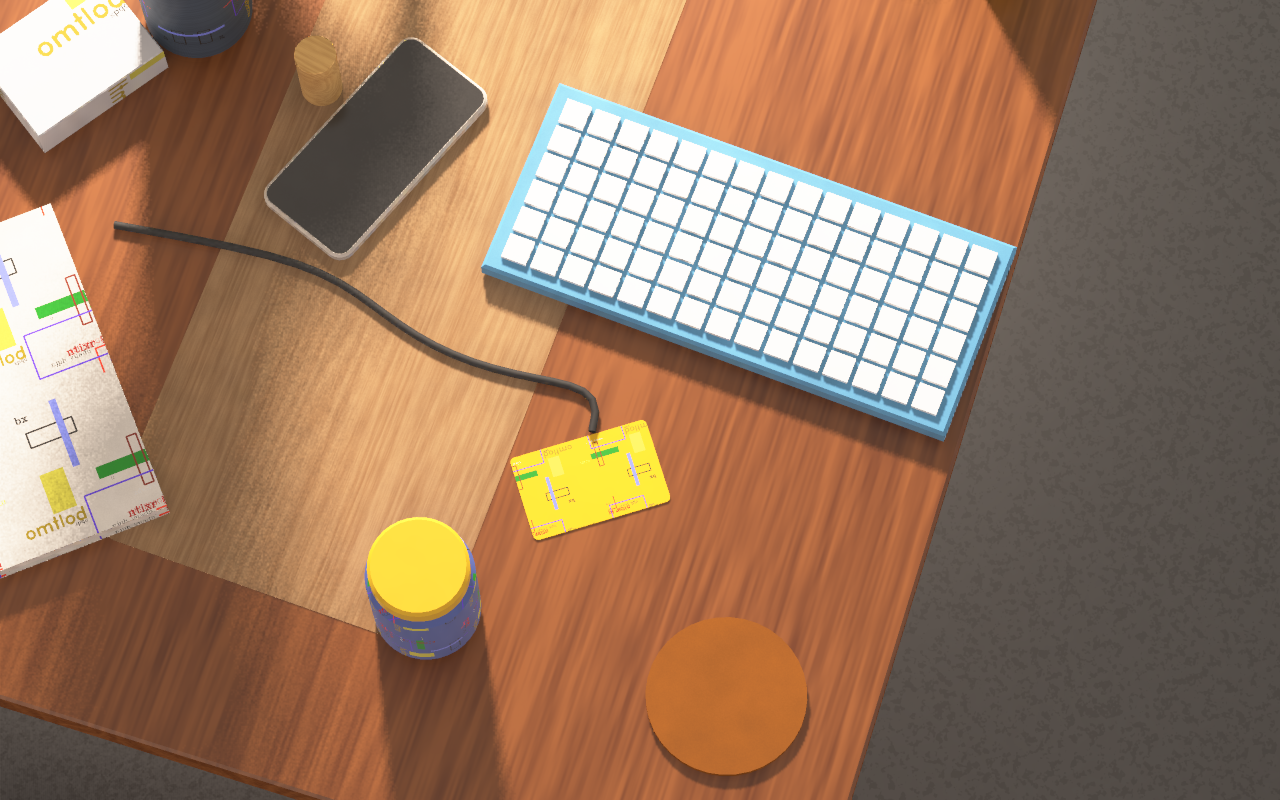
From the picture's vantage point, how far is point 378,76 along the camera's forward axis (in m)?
2.440

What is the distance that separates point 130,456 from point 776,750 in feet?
1.397

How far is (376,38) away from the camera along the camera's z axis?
2.457m

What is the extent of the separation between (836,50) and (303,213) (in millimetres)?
348

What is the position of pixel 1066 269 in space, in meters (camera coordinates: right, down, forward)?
(0.359, -0.110, 3.304)

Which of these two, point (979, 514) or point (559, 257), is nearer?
point (559, 257)

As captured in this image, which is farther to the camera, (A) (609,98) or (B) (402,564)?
(A) (609,98)

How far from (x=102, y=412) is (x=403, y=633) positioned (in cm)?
24.5

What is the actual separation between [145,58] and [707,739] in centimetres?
54.8

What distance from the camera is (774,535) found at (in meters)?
2.357

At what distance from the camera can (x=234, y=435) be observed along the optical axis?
2377 millimetres

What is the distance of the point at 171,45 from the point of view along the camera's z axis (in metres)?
2.436

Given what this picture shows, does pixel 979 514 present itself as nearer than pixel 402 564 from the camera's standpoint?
No

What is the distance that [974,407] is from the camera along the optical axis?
326.7 centimetres

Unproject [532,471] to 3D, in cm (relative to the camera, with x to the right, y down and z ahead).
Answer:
(-6.5, 4.3, 236.9)

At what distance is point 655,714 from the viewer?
231.9 centimetres

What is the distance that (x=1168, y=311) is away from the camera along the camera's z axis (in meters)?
3.292
